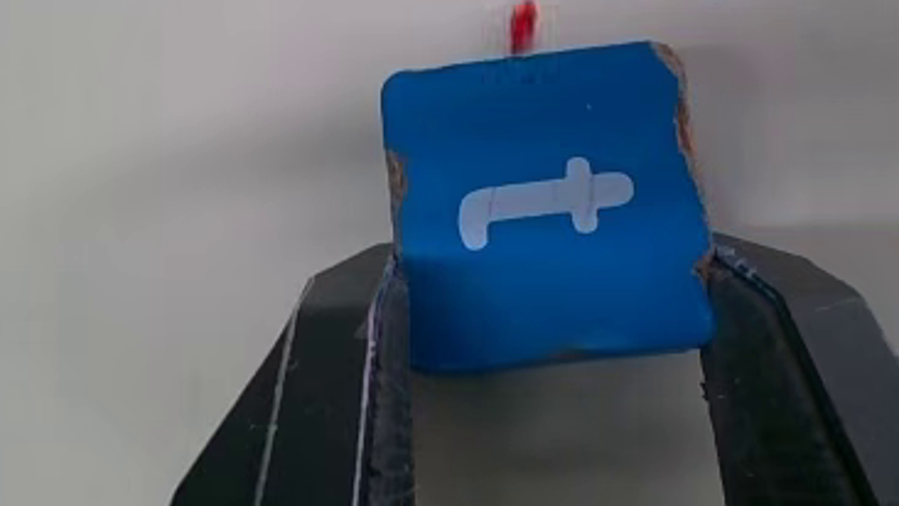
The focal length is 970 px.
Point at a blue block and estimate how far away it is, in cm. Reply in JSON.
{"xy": [548, 214], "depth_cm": 9.4}
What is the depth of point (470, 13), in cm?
11.8
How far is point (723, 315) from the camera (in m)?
0.09
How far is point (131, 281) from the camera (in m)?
0.11
